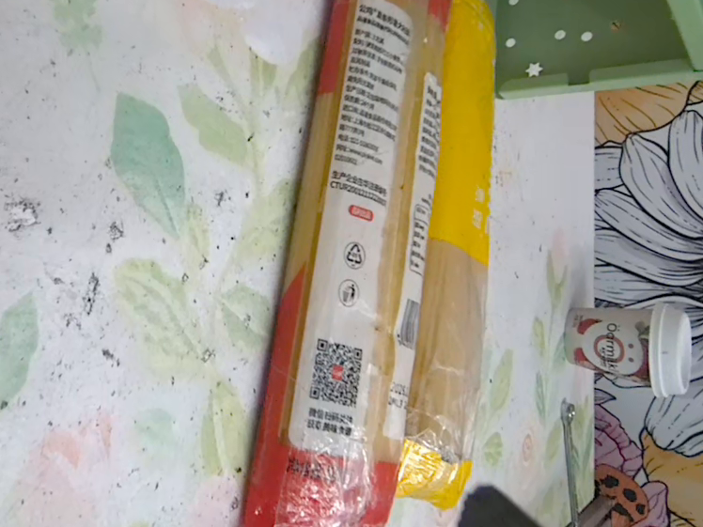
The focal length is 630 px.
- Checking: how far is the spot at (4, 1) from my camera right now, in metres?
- 0.161 metres.
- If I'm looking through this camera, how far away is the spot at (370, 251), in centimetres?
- 29.6 centimetres.
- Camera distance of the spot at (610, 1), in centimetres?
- 44.8 centimetres.
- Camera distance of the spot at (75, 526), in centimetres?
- 20.1 centimetres.
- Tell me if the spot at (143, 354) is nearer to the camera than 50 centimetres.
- Yes.
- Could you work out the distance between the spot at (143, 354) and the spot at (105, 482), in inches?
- 1.6 inches.
